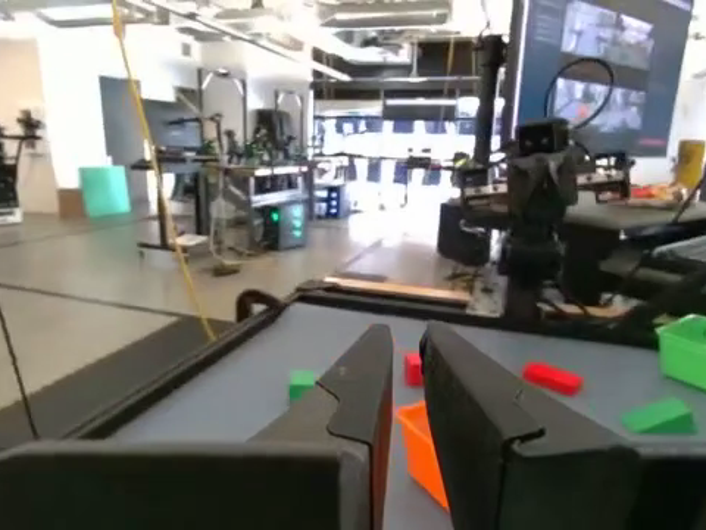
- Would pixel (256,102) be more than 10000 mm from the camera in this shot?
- No.
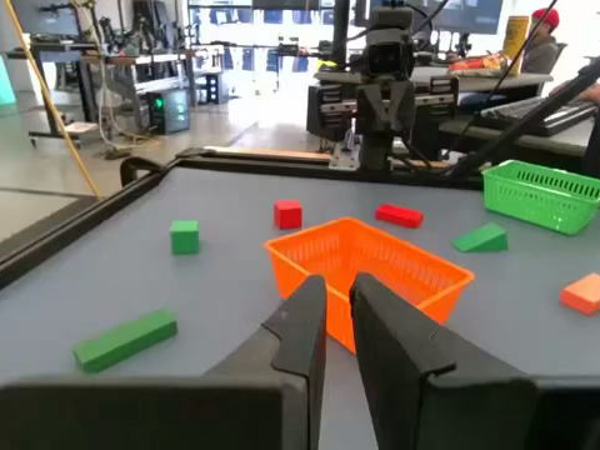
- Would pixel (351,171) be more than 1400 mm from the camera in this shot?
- No.
